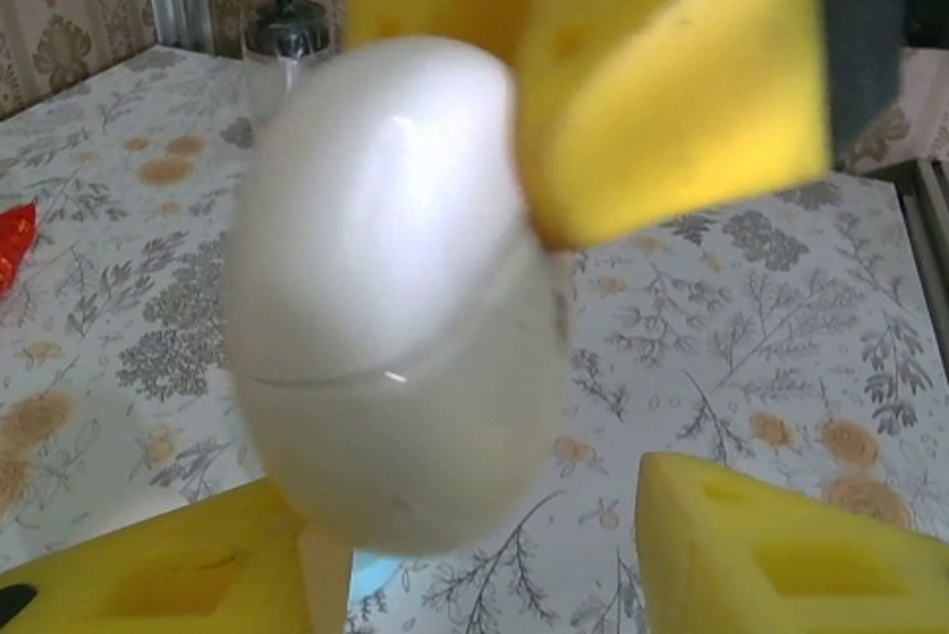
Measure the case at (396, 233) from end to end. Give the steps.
Physical size ≈ 4.4 cm
Edges: (396, 40), (396, 554)
Apparent size = 554 - 40 = 514 px
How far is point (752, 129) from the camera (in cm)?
7.8
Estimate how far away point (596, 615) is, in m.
0.300
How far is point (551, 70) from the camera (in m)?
0.072
